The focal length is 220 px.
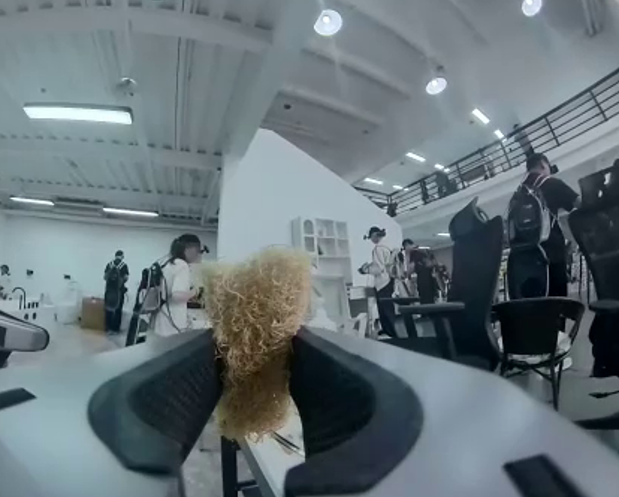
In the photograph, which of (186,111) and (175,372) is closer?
(175,372)

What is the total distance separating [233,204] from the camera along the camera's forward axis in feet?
8.372

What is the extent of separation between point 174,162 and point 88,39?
1.878m

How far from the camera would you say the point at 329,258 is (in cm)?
383.8

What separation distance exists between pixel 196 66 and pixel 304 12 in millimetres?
1074

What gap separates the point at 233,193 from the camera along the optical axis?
8.408 ft

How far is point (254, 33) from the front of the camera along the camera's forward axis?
3.802 ft

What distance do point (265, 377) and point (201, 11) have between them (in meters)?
2.010

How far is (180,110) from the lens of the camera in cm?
188.3

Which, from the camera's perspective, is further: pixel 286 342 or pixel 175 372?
pixel 286 342

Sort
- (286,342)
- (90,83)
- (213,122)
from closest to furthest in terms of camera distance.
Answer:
(286,342)
(90,83)
(213,122)

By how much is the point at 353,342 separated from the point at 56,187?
584.8cm

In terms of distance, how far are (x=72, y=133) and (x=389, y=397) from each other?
3753mm

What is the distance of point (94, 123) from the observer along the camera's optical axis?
5.528 feet

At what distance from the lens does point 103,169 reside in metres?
2.687

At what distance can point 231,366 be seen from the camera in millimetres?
93

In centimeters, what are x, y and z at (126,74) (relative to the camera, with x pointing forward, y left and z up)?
(124.6, 159.1, 156.7)

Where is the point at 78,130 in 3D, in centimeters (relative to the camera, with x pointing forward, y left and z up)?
(168.6, 286.7, 143.6)

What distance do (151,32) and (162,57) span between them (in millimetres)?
423

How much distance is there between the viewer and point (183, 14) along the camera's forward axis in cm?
89.5

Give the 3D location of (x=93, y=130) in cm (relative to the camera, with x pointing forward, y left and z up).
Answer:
(178.2, 265.4, 143.1)

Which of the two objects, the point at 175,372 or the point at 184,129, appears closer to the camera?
the point at 175,372

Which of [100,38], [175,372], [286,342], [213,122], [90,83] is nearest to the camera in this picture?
[175,372]
